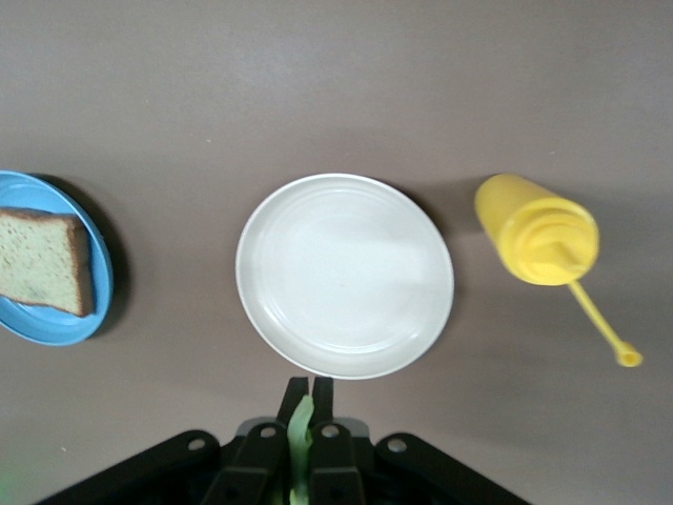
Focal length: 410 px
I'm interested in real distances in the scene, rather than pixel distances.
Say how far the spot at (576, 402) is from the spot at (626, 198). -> I'd say 19.5 cm.
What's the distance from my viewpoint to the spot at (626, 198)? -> Estimated at 32.2 cm.
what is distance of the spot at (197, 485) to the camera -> The spot at (197, 485) sits about 10.5 cm away.
